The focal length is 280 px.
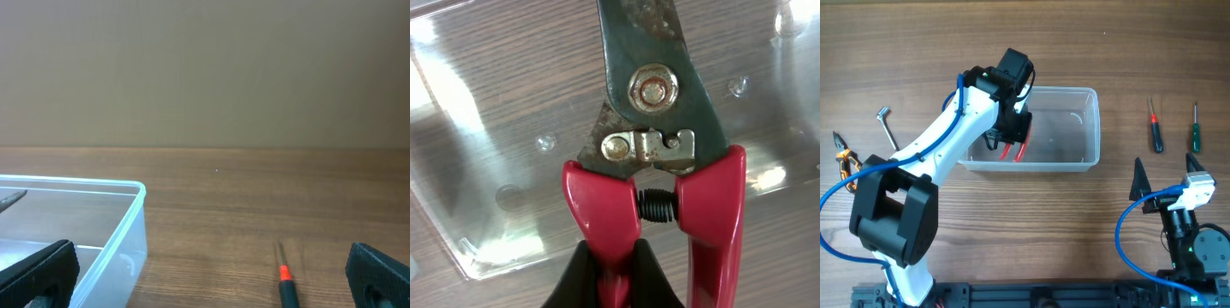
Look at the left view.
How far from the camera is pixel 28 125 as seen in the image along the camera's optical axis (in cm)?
69.6

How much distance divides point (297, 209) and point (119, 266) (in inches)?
10.75

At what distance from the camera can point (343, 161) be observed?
55.2 cm

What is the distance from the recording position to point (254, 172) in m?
0.531

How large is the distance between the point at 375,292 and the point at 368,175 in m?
0.489

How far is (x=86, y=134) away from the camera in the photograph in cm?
68.4

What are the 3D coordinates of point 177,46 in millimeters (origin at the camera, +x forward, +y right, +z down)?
(567, -55, -218)

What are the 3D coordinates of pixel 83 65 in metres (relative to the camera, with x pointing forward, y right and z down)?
(0.612, -0.263, -0.192)

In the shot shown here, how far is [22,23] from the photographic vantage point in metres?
0.590

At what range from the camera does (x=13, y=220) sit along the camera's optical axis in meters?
0.373

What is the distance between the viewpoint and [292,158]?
0.580 meters

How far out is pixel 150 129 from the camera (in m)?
0.656

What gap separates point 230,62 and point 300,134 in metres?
0.220

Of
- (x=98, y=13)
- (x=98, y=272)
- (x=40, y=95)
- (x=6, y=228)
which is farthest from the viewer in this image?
(x=40, y=95)

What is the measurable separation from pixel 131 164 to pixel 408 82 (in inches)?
23.12

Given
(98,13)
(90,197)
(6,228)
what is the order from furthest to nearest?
(98,13)
(6,228)
(90,197)

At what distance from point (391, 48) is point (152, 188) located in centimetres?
51.9

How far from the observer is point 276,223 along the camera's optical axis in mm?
395

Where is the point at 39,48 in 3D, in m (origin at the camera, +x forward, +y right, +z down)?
(0.608, -0.358, -0.228)

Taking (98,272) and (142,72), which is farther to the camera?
(142,72)

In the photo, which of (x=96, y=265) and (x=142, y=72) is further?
(x=142, y=72)

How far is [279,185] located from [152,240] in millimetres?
235

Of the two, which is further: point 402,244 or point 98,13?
point 98,13
